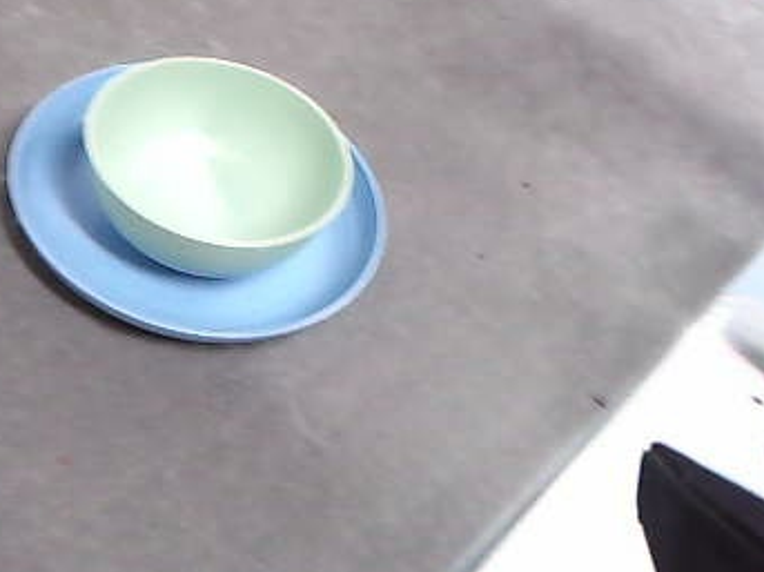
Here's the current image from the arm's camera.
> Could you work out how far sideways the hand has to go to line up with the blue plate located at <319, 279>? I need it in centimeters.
Right: 2.6 centimeters.
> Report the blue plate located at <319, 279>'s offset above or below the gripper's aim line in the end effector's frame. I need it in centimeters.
Down: 13.6 centimeters.
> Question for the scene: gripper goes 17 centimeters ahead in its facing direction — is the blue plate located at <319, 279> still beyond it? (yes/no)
Yes.
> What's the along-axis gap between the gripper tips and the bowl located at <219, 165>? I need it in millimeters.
About 436 millimeters.
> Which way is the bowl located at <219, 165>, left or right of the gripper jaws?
Left.
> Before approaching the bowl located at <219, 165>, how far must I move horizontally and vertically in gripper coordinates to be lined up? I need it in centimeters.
Left: 2.8 centimeters, down: 9.0 centimeters.
